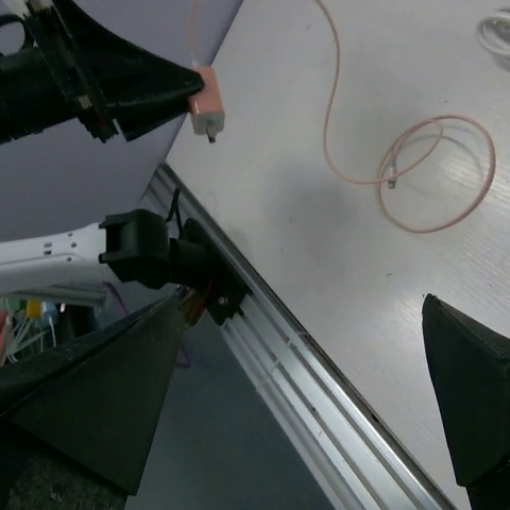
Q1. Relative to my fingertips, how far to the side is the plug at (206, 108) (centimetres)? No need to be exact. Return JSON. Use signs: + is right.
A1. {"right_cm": -9}

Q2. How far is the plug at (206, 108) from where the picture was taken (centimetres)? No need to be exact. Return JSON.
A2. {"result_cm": 35}

